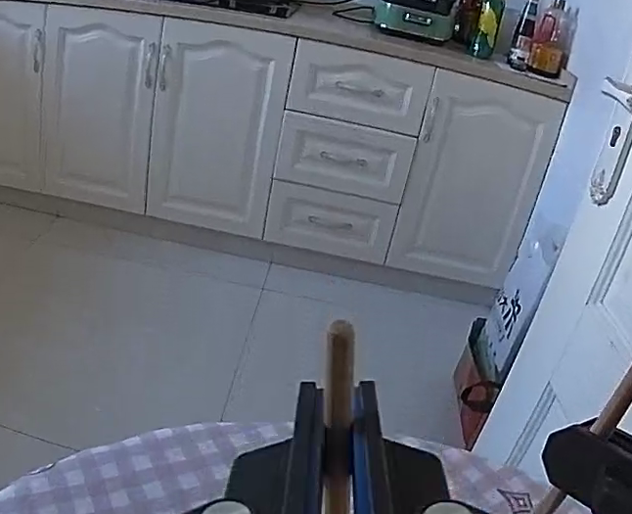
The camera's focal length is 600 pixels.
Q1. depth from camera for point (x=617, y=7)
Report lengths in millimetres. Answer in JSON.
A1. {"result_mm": 1384}

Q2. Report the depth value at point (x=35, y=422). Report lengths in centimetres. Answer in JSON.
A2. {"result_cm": 122.2}

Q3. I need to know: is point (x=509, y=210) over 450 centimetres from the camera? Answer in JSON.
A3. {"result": false}

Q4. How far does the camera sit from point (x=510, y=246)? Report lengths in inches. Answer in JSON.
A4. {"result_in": 74.0}

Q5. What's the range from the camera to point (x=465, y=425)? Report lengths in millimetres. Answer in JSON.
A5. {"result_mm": 1391}

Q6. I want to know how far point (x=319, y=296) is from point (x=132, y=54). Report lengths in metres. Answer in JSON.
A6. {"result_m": 0.936}

